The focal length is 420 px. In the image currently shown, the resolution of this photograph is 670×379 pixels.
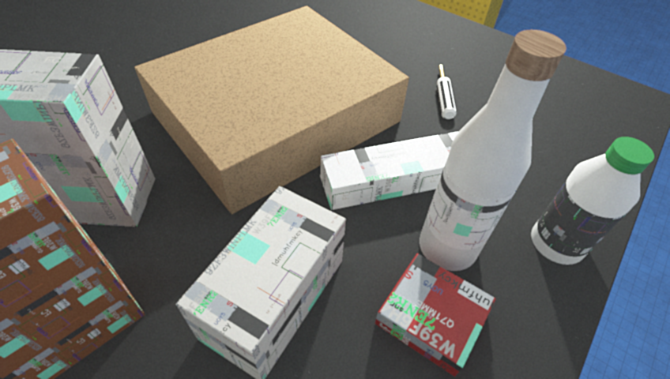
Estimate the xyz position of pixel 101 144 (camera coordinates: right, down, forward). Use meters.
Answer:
(-0.200, -0.039, 0.363)

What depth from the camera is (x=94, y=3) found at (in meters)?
0.717

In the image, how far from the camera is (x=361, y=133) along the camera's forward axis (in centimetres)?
51.2

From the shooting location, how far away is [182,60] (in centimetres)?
50.6

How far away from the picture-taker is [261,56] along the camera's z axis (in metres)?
0.516

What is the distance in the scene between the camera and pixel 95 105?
1.153 ft

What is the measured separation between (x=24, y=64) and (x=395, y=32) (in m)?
0.518

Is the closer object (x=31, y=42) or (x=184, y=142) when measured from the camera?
(x=184, y=142)

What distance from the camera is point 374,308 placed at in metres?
0.389

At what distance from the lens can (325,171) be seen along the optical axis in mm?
451

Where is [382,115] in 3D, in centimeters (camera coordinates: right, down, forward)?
(5.7, -9.0, 51.5)

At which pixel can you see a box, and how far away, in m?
(384, 170), 0.447 m

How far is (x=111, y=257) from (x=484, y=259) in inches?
14.55

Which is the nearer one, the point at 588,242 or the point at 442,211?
the point at 442,211

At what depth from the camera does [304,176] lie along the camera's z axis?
488 millimetres

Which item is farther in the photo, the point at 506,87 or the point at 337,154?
the point at 337,154

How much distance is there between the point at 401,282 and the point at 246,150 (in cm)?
19.4

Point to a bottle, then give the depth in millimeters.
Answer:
(592, 201), 358 millimeters

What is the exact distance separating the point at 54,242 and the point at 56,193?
0.160 m
